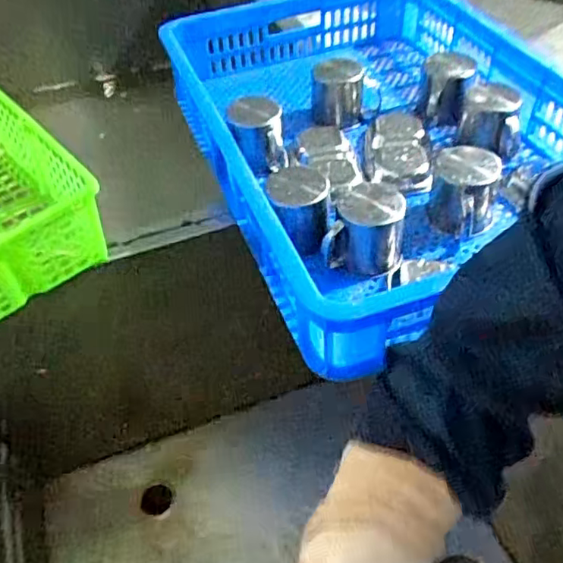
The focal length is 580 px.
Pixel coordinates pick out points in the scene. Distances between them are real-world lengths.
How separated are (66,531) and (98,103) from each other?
3.818 feet

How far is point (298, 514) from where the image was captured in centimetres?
84.3

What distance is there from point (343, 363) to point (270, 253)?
131 mm

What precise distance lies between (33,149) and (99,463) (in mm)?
464

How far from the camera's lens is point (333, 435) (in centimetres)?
92.1

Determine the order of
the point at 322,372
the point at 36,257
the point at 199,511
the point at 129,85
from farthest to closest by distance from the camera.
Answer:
the point at 129,85 → the point at 199,511 → the point at 36,257 → the point at 322,372

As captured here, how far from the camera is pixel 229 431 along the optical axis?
916mm

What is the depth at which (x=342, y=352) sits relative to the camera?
515 millimetres

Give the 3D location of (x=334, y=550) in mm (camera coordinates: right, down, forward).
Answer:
(29, 147, 319)

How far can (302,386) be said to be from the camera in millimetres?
944

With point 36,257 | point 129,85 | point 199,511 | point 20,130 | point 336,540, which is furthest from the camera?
point 129,85

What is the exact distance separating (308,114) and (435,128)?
175 mm

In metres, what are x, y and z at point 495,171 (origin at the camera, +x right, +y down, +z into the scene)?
(0.220, -0.113, 0.599)

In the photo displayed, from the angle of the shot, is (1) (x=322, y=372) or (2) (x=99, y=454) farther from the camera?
(2) (x=99, y=454)

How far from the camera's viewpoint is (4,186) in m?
0.734

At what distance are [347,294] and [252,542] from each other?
17.20 inches

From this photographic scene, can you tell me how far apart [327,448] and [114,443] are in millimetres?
326

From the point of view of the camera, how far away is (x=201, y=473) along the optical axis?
88.1 centimetres

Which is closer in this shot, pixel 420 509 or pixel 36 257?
pixel 420 509

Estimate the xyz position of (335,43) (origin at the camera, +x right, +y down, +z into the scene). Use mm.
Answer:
(87, -380, 928)

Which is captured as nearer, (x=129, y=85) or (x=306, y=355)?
(x=306, y=355)

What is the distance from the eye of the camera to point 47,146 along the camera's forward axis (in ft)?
2.085

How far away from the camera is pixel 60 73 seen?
1460 millimetres
